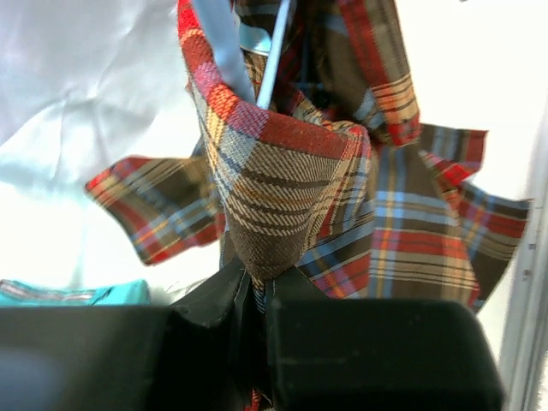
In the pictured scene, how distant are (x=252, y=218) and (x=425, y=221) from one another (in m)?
0.224

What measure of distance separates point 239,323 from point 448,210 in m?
0.250

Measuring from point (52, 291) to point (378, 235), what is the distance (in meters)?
0.340

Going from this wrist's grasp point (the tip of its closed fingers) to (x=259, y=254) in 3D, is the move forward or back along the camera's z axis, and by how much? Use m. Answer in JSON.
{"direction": "back", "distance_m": 0.059}

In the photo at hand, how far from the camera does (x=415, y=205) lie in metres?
0.267

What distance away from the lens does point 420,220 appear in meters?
0.267

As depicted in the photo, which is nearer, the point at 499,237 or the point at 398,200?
the point at 398,200

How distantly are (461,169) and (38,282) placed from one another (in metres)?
0.528

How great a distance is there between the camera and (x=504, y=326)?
308 millimetres

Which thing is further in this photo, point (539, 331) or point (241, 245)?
point (539, 331)

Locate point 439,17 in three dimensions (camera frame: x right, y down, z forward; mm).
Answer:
(168, -188, 335)

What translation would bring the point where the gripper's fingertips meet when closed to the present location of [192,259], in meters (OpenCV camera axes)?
(-0.089, 0.049, 0.229)

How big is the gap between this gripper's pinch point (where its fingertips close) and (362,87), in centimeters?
8.5

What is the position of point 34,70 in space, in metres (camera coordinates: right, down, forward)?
(-0.195, -0.105, 0.265)

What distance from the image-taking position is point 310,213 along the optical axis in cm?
9.7

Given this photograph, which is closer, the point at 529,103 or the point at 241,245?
the point at 241,245

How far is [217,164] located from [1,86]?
0.914ft

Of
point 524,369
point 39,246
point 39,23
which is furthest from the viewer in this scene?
point 39,246

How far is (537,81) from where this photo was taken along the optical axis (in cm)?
31.3

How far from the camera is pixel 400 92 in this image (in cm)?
15.5

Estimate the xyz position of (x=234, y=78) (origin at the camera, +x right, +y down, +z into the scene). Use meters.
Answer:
(-0.009, -0.027, 0.071)

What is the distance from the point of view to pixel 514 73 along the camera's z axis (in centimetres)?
31.7

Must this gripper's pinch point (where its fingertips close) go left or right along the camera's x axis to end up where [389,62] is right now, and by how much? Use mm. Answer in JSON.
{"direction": "right", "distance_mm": 57}

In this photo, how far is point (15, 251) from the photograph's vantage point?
1.452 ft

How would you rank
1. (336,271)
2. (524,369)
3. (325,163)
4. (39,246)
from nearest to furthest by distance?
(325,163) < (336,271) < (524,369) < (39,246)

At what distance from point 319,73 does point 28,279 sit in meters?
0.480

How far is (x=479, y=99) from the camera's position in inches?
12.70
